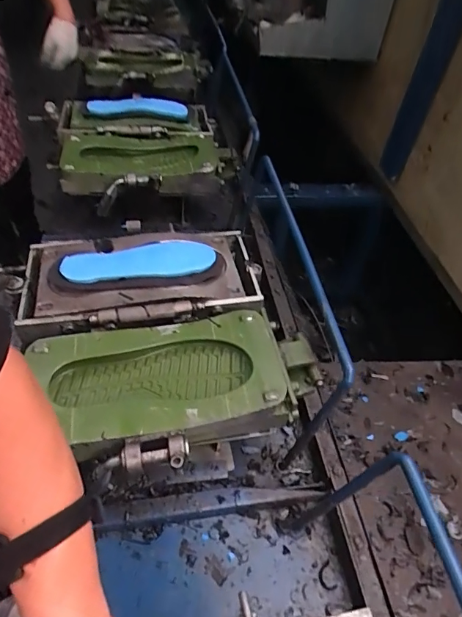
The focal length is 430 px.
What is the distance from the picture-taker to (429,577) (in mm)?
686

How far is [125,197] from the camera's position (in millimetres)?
930

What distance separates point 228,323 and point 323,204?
0.970 meters

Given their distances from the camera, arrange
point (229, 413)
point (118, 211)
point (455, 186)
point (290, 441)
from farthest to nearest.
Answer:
1. point (455, 186)
2. point (118, 211)
3. point (290, 441)
4. point (229, 413)

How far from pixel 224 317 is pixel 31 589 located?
0.405m

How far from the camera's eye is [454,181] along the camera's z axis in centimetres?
120.7

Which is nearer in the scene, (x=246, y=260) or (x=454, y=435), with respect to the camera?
(x=246, y=260)

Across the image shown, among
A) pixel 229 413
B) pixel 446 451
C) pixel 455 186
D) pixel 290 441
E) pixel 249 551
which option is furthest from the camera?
pixel 455 186

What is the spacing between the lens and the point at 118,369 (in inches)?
24.02

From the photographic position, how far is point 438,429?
90.1 cm

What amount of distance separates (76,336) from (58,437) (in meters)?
0.287

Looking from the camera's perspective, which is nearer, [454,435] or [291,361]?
[291,361]

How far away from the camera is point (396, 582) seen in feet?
2.207

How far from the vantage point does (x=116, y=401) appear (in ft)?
1.877

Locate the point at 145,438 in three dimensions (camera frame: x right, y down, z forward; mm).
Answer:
(-103, 156, 517)

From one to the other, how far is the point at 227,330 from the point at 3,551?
1.247 feet

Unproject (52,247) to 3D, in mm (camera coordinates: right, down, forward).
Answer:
(-302, -103, 727)

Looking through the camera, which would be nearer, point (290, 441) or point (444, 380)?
point (290, 441)

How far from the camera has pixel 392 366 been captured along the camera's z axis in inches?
39.98

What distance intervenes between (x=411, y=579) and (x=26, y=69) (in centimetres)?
179.2

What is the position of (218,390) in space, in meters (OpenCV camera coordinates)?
(-0.017, 0.111, 0.586)

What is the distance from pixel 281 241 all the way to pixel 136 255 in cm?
84.1

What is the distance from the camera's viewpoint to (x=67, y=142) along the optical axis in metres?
0.956
